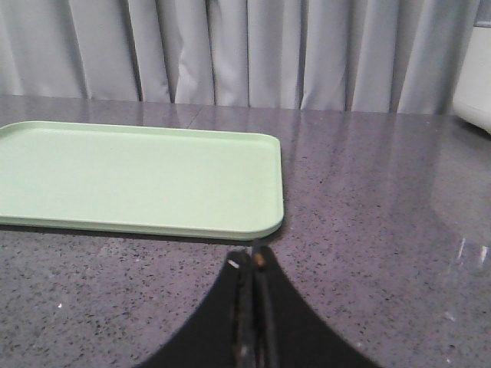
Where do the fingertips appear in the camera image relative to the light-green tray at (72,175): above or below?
below
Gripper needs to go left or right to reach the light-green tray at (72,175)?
left
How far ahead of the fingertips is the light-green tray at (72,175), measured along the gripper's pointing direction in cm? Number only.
27.7
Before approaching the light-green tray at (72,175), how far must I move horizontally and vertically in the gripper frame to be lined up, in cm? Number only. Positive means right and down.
[-18.5, 7.1]
